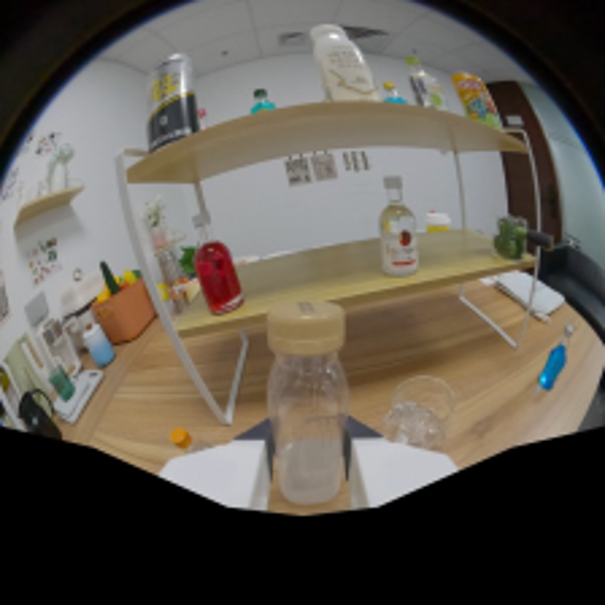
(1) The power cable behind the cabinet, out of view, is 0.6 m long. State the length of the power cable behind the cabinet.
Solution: 0.6 m
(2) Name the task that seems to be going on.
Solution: Handling a capped shaker or bottle
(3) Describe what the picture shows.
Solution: A fisheye view from a gripper shows a clear container with a tan cap between its jaws, in front of a wooden rack holding bottles and cans on a wooden table.
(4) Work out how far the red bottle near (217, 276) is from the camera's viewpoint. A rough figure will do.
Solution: 0.21 m
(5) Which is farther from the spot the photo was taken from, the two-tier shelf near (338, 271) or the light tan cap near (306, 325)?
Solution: the two-tier shelf
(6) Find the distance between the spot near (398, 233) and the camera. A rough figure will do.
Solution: 0.20 m
